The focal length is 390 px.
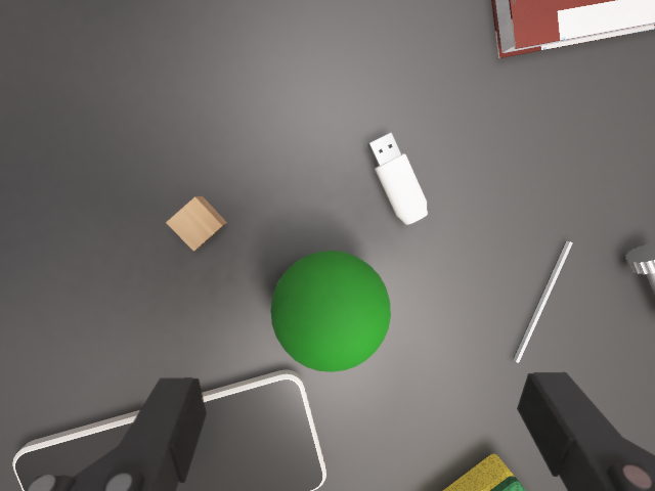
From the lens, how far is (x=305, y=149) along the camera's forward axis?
18.7cm

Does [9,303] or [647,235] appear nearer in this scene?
[9,303]

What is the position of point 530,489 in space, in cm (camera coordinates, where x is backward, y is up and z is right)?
(-23.3, -14.7, 12.3)

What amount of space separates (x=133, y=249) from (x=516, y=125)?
201 mm

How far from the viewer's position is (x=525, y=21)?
178 millimetres

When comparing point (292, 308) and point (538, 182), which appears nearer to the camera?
point (292, 308)

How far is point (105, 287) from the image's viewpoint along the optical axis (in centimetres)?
18.4

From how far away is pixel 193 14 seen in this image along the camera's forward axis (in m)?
0.173

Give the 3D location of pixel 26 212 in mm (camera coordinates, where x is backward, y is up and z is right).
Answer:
(-175, 15, -137)

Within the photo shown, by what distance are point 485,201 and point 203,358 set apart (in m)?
0.167

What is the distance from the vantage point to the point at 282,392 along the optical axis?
19.4cm

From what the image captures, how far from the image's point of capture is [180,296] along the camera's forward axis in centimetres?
18.9

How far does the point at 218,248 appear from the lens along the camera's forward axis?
0.188 metres

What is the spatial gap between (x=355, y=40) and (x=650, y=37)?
158 millimetres

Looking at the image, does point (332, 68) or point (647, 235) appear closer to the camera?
point (332, 68)

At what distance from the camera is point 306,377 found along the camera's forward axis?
204mm

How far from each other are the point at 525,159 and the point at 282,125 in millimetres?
127
